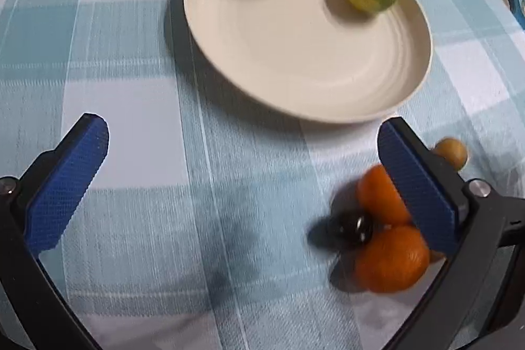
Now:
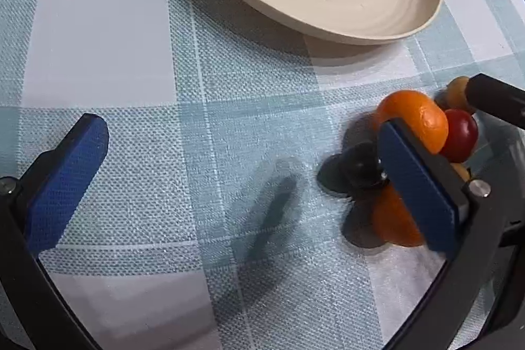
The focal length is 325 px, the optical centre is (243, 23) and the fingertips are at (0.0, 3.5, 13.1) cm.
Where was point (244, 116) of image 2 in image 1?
[245, 190]
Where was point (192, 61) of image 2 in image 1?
[200, 146]
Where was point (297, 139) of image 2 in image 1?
[290, 207]
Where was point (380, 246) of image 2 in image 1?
[363, 292]
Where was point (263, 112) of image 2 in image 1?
[261, 185]
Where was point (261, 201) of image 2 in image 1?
[259, 257]
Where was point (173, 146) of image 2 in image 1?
[187, 217]
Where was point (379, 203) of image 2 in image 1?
[361, 257]
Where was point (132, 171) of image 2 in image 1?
[153, 237]
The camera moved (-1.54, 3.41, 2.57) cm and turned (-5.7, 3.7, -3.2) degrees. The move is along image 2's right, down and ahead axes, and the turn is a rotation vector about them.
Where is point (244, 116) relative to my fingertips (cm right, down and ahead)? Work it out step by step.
Same point in image 1: (245, 190)
Lens distortion: too large to triangulate
Depth by eye ≈ 15.1 cm
Right of the camera = (x − centre x) × depth ÷ focal length = (244 − 243) × 15.1 ÷ 325 = 0.0 cm
Down from the camera = (y − centre y) × depth ÷ focal length = (116 − 23) × 15.1 ÷ 325 = 4.3 cm
Offset = (right, down, depth) − fingertips = (0.0, 4.3, 15.1) − (0.0, 3.5, 13.1) = (0.0, 0.8, 2.0) cm
Would closing now pinch that exact spot? no
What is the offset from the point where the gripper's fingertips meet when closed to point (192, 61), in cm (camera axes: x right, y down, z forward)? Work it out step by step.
Same point in image 1: (200, 146)
Lens distortion: too large to triangulate
Depth by eye ≈ 16.2 cm
Right of the camera = (x − centre x) × depth ÷ focal length = (192 − 243) × 16.2 ÷ 325 = -2.5 cm
Down from the camera = (y − centre y) × depth ÷ focal length = (61 − 23) × 16.2 ÷ 325 = 1.9 cm
Offset = (right, down, depth) − fingertips = (-2.5, 1.9, 16.2) − (0.0, 3.5, 13.1) = (-2.5, -1.6, 3.1) cm
Would closing now pinch that exact spot? no
